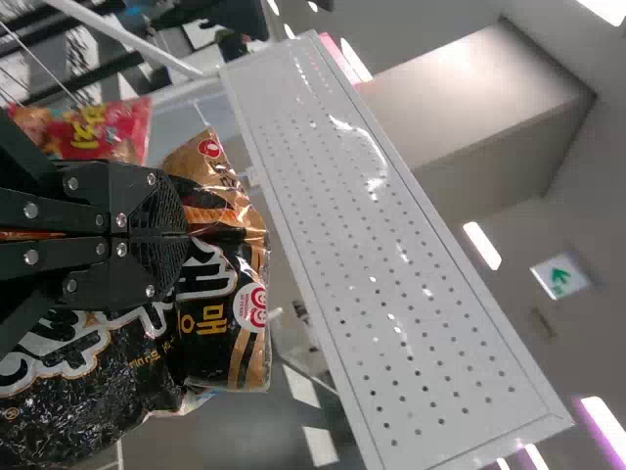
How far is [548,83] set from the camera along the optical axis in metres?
1.75

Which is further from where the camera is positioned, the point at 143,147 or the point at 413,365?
the point at 143,147

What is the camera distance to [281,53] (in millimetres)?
683

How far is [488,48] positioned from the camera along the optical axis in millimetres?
1937

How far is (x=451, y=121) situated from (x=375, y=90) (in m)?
0.44

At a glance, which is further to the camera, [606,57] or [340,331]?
[606,57]

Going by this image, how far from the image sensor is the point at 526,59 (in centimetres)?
184.1

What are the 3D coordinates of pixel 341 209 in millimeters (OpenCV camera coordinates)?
(32, -31, 501)

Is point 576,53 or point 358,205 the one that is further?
point 576,53

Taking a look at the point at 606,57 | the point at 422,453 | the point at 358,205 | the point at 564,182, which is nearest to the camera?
the point at 422,453

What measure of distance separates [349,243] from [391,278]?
0.07 meters

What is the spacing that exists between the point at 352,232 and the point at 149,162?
194.6 cm

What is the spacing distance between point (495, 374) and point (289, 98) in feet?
1.59

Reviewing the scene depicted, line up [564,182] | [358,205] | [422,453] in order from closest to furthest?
[422,453] → [358,205] → [564,182]

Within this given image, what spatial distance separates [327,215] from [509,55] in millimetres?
1872

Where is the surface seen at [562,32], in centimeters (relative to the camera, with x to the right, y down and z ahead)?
(106.6, -87.1, 165.9)

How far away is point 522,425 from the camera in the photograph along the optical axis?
35.3 centimetres

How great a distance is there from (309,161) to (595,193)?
1.96 m

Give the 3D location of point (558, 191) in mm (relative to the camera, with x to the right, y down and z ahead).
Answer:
(1370, -236, 2178)

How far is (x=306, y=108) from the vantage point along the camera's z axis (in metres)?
0.60

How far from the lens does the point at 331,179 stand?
1.733 ft

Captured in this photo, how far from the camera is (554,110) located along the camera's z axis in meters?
1.68

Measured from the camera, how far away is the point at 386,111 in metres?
1.89
